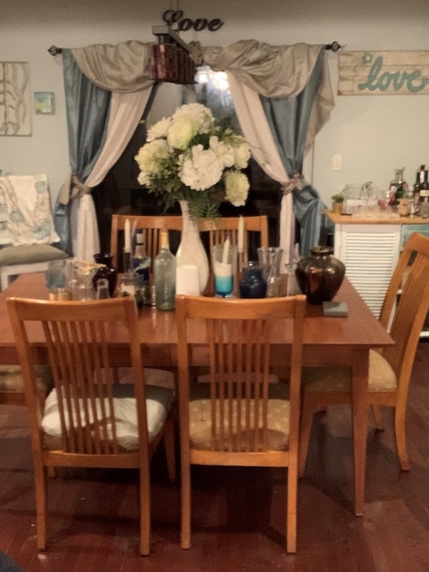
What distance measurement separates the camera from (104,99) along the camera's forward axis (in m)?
4.10

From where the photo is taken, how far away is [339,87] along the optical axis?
414 centimetres

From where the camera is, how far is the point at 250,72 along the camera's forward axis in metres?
3.94

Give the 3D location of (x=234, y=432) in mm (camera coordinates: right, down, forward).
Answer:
(67, 505, 2065)

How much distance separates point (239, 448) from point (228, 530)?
41 centimetres

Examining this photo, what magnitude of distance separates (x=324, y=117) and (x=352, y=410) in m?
2.52

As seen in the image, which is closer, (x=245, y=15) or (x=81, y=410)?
(x=81, y=410)

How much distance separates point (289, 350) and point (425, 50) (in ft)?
9.99

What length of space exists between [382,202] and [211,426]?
2501mm

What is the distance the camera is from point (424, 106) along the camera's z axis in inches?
164

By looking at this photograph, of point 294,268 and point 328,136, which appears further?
point 328,136

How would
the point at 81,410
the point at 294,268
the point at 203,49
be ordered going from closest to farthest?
the point at 81,410
the point at 294,268
the point at 203,49

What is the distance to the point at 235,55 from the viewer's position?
389 centimetres

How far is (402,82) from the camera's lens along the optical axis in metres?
4.12

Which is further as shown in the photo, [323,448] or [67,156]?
[67,156]

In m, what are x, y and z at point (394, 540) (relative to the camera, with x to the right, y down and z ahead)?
(0.65, 0.91, 2.18)

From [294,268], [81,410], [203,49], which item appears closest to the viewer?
[81,410]

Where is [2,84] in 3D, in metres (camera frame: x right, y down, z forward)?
(-1.55, -1.47, 4.19)

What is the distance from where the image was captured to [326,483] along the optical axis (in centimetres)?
249

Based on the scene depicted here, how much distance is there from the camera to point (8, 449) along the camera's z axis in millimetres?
2707

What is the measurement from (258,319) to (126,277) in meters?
0.79

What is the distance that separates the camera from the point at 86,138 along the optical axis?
417 centimetres

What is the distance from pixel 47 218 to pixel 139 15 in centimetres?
160
